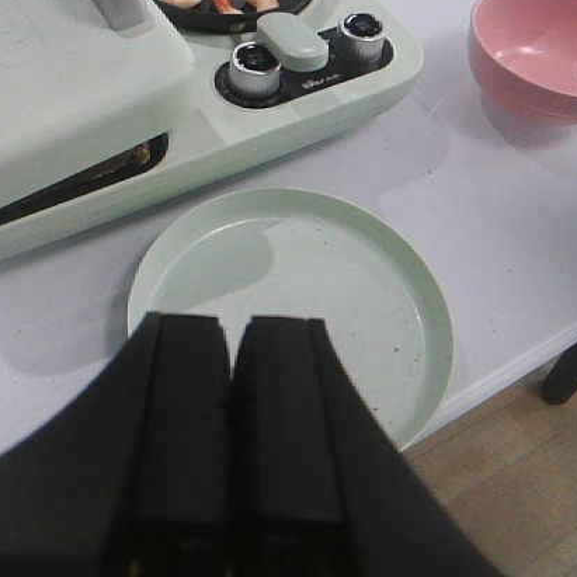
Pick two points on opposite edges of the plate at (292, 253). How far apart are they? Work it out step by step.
Real span: about 18.3 cm
Edges: (162, 234), (451, 358)
Span in pixels = sqrt((451 - 162)^2 + (358 - 234)^2) = 314 px
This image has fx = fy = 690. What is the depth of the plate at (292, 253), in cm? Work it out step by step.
Depth = focal length * real span / span in pixels = 690 * 18.3 / 314 = 40.2 cm
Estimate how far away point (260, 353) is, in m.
0.103
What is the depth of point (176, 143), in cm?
41.7
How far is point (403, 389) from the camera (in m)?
0.386
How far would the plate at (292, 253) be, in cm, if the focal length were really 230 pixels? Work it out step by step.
Depth = focal length * real span / span in pixels = 230 * 18.3 / 314 = 13.4 cm
